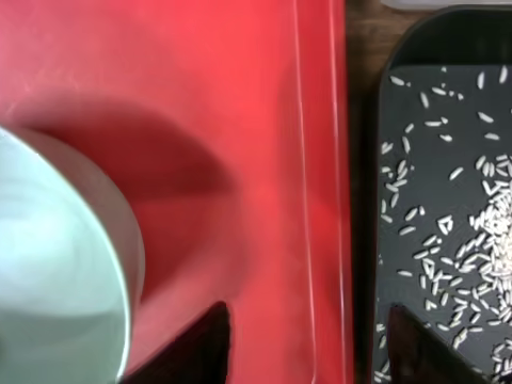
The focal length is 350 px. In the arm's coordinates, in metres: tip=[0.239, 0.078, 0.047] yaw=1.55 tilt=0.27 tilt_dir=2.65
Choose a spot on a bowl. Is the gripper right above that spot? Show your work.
Bowl: pixel (57, 243)
Spot straight below the gripper: (292, 247)
Offset right in the picture: about -0.092 m
Offset up in the picture: about 0.006 m
Picture right, in the arm's axes = (cos(yaw), sin(yaw)) = (cos(1.55), sin(1.55)) = (0.021, 1.000)
Picture up, in the arm's axes = (-sin(yaw), cos(yaw)) = (-1.000, 0.021)
Move = offset right * picture right + offset up * picture up = -0.092 * (0.021, 1.000) + 0.006 * (-1.000, 0.021) = (-0.008, -0.092) m
Goal = tip + move = (0.239, 0.078) + (-0.008, -0.092) = (0.231, -0.014) m
Distance to move = sqrt((-0.008)^2 + (-0.092)^2) = 0.092 m
Lined up (within 0.02 m)? 0.092 >= 0.02, so no
